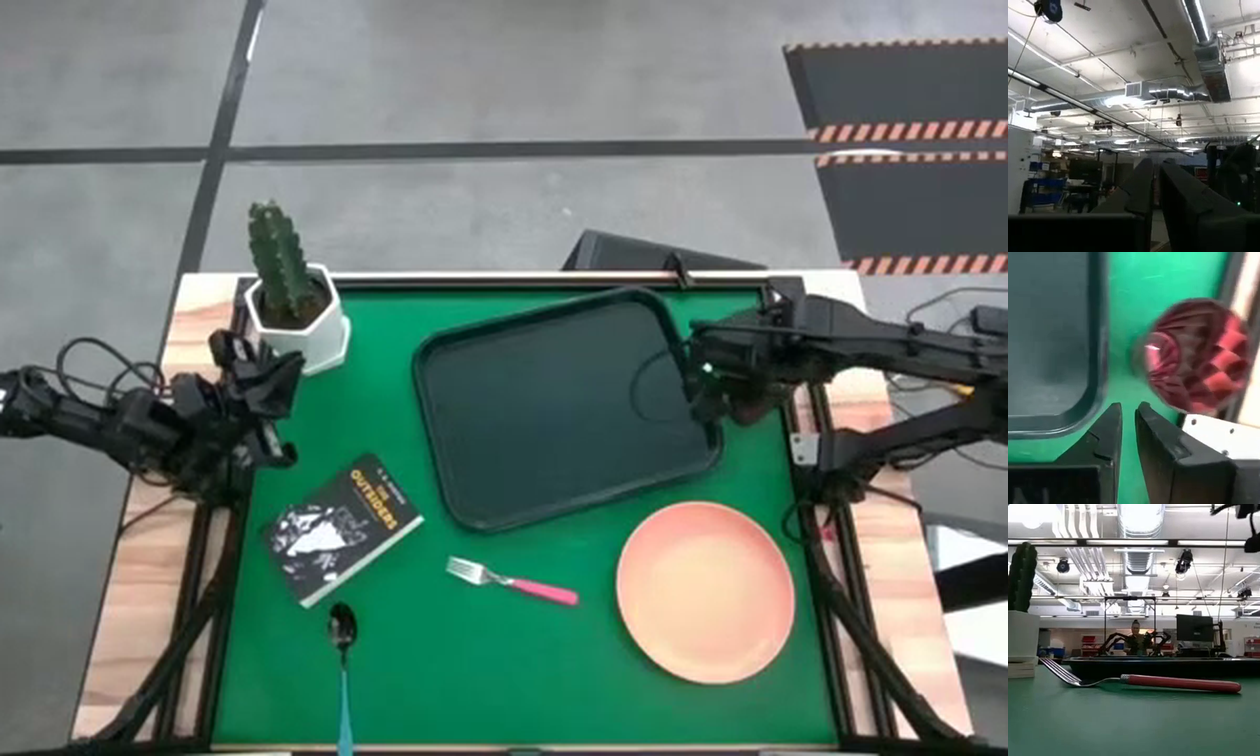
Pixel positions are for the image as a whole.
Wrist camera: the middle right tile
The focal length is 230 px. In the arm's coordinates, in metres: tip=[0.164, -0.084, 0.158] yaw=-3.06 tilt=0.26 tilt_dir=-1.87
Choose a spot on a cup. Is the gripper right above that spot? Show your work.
Cup: at (1196, 357)
Going straight down, the gripper lands at: (1105, 374)
Error right in the picture ≈ 0.118 m
Error up in the picture ≈ 0.021 m
Picture right, in the arm's axes = (cos(yaw), sin(yaw)) = (cos(-3.06), sin(-3.06)) = (-0.997, -0.082)
Picture up, in the arm's axes = (-sin(yaw), cos(yaw)) = (0.082, -0.997)
Move = error right · picture right + error up · picture up = 0.118 · (-0.997, -0.082) + 0.021 · (0.082, -0.997) = (-0.116, -0.031) m
Target = tip + move = (0.164, -0.084) + (-0.116, -0.031) = (0.048, -0.115) m
Length of the move = √((-0.116)² + (-0.031)²) = 0.120 m
Lined up (within 0.02 m)? 0.120 ≥ 0.02, so no
